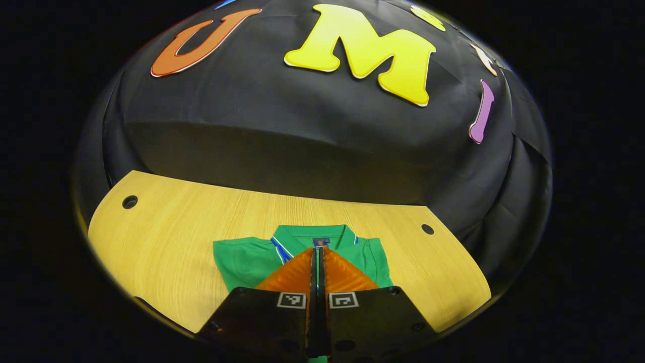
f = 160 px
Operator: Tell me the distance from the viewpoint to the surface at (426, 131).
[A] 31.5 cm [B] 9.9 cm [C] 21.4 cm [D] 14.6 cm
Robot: A
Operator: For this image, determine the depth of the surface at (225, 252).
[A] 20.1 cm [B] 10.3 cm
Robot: A
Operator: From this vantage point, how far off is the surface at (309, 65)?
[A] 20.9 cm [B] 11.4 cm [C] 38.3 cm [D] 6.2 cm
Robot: A
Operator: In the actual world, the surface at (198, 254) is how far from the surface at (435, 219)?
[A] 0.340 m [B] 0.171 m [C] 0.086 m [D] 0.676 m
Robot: D
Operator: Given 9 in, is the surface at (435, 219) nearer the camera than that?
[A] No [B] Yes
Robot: A
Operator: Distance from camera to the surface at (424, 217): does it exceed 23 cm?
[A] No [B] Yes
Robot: B
